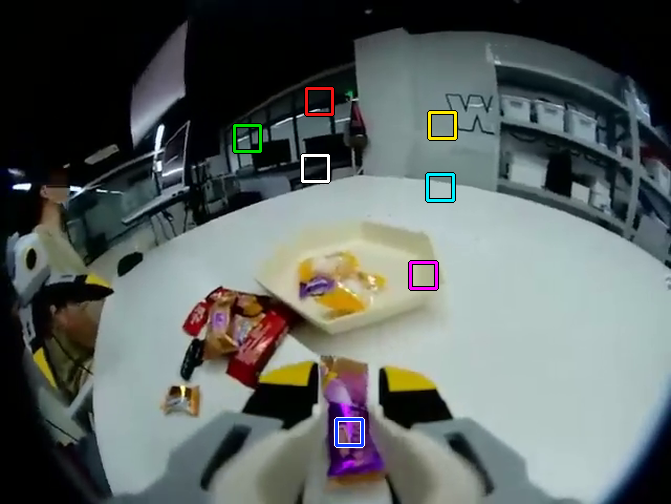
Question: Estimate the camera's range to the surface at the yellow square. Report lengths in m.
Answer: 1.9

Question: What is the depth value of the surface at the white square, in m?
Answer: 2.2

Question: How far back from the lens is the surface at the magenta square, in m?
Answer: 0.2

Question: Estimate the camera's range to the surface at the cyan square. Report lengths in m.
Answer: 0.8

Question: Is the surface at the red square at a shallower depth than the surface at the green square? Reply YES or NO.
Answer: YES

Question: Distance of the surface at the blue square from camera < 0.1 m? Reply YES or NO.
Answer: YES

